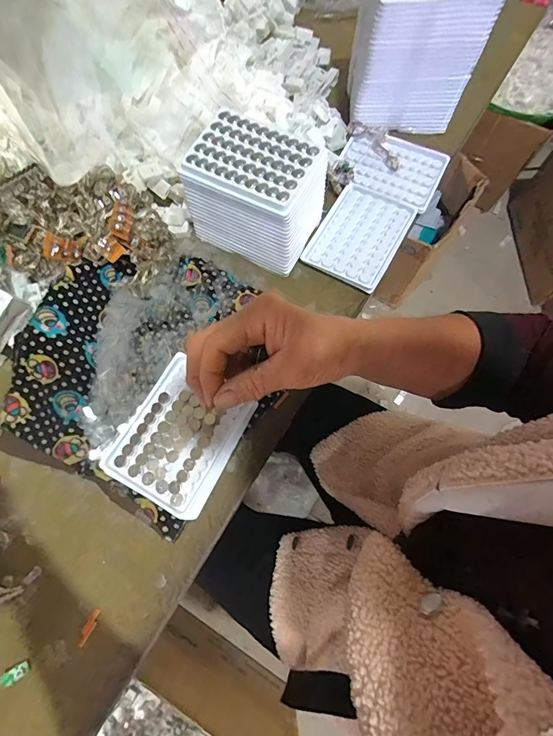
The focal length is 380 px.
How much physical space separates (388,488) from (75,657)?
34.8 cm

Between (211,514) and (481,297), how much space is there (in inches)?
47.71

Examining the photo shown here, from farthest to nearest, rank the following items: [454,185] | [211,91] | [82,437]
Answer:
1. [454,185]
2. [211,91]
3. [82,437]

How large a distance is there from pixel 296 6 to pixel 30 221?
0.536 meters

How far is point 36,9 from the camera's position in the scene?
15.50 inches

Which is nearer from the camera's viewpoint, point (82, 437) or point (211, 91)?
point (82, 437)

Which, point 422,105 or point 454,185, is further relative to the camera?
point 454,185

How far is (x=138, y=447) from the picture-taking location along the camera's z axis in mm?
352

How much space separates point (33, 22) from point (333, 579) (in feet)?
2.213

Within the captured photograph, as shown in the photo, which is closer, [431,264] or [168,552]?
[168,552]

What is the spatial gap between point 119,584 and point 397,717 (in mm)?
262

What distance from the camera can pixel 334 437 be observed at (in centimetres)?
55.2

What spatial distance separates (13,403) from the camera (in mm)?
392

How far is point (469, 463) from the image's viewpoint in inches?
10.00

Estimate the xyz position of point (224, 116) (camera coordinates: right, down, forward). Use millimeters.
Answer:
(-55, -267, 400)

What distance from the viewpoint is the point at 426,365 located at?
0.991 ft

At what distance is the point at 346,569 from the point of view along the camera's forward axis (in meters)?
0.403

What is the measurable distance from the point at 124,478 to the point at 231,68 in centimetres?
48.0

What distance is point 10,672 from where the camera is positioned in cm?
32.6

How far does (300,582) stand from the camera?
46.3cm

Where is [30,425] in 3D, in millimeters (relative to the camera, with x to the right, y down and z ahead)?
(-253, 59, 389)

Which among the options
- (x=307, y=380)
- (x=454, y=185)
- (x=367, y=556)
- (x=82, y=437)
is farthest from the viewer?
(x=454, y=185)

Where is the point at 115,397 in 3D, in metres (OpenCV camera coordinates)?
(-0.171, 0.031, 0.403)
